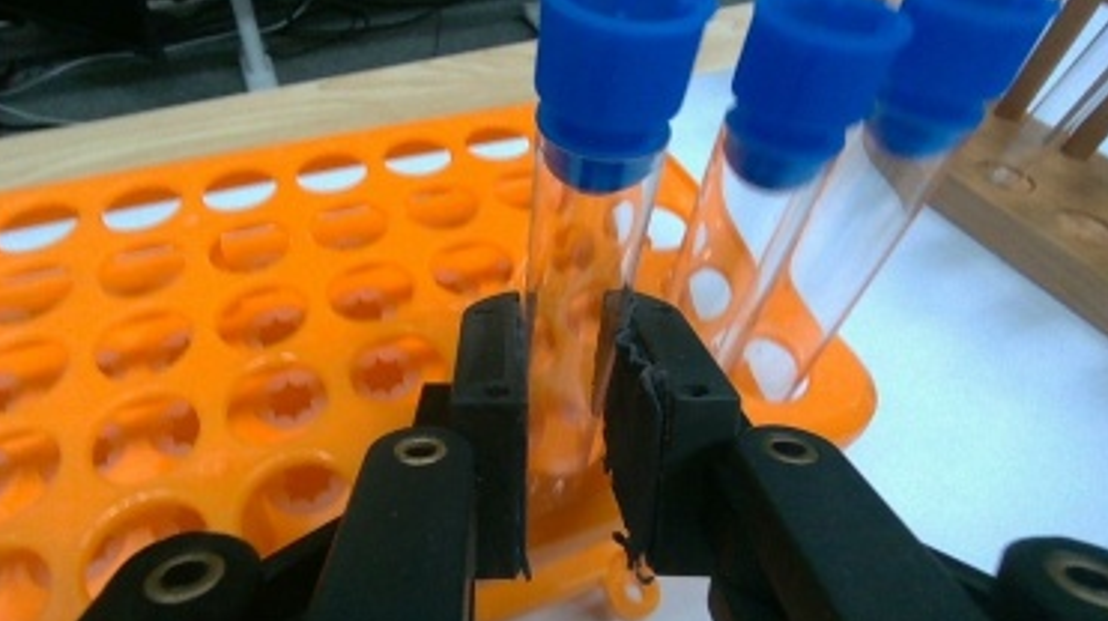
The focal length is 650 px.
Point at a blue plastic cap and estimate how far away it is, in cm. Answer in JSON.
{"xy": [828, 37], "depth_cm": 6.8}
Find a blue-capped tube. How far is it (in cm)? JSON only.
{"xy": [625, 16], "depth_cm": 5.3}
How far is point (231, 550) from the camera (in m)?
0.06
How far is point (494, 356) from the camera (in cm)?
8.3
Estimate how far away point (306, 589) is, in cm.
6.8
